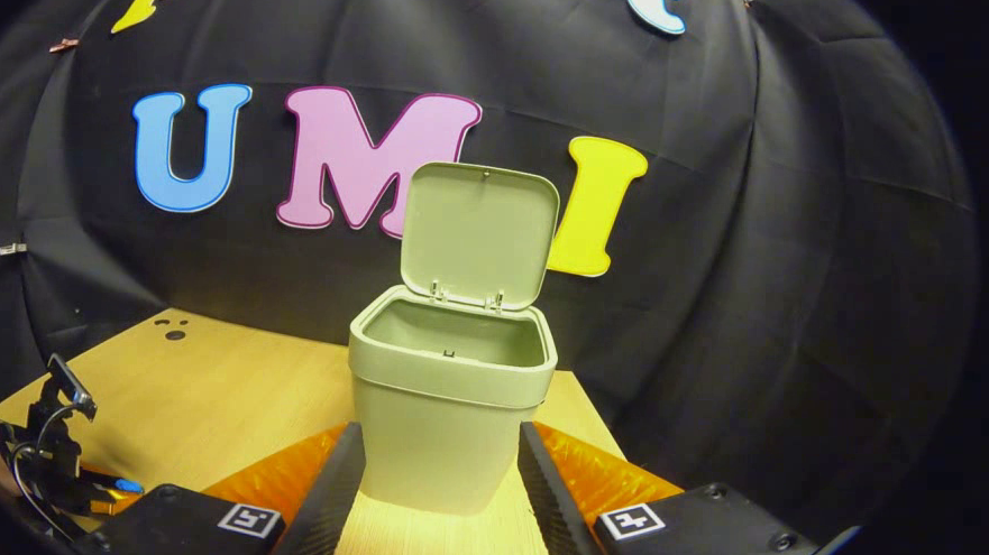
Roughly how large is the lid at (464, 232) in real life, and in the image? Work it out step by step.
Real size: about 19.1 cm
Opposite edges: (405, 223), (550, 247)
Size in pixels = sqrt((550 - 405)^2 + (247 - 223)^2) = 147 px
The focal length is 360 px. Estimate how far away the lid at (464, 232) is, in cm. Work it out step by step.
Depth = focal length * real size / size in pixels = 360 * 19.1 / 147 = 46.8 cm
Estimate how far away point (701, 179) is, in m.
0.568
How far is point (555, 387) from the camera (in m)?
0.746
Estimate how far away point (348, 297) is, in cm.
72.8
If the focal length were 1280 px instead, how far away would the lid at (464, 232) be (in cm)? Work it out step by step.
Depth = focal length * real size / size in pixels = 1280 * 19.1 / 147 = 166.3 cm
